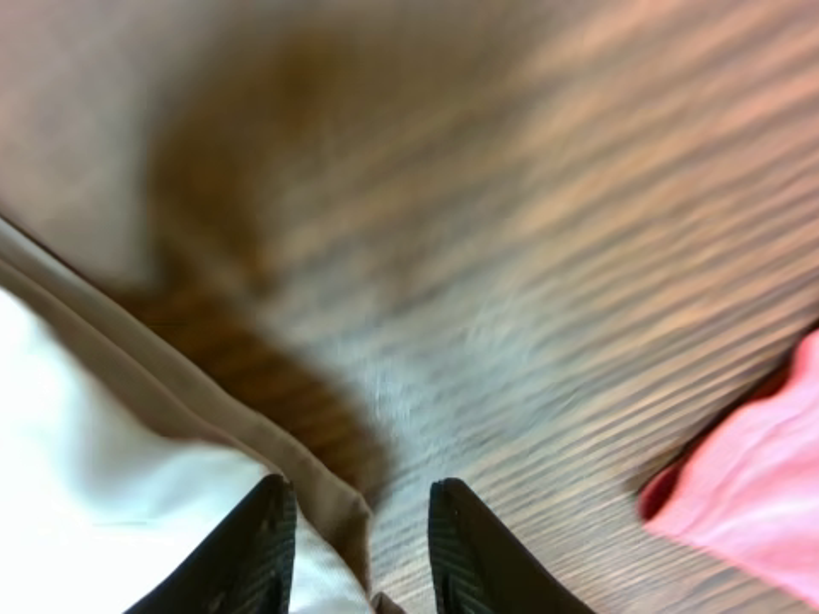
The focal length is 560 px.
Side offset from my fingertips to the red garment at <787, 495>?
About 4.6 in to the right.
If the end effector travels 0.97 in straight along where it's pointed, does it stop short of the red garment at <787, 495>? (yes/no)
yes
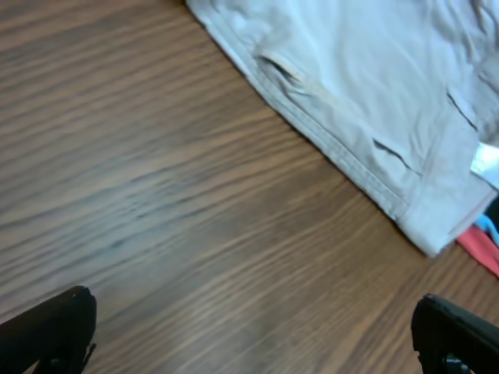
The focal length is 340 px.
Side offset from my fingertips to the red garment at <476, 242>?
About 7.3 in to the right.
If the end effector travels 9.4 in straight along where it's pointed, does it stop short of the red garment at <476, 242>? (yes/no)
no
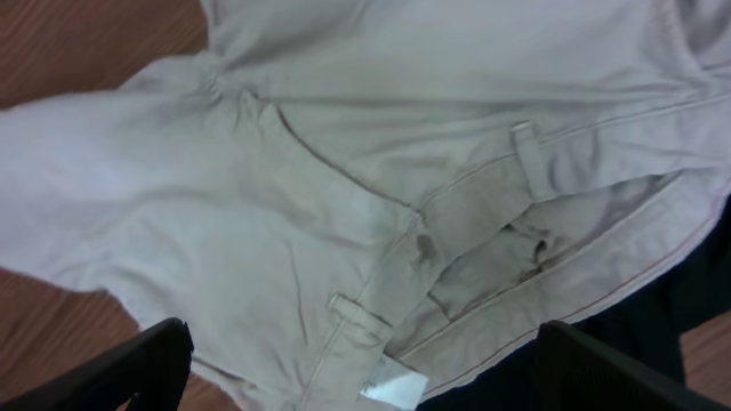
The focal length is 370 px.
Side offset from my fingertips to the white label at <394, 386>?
About 1.0 in to the right.
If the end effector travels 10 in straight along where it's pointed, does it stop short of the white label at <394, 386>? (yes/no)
no
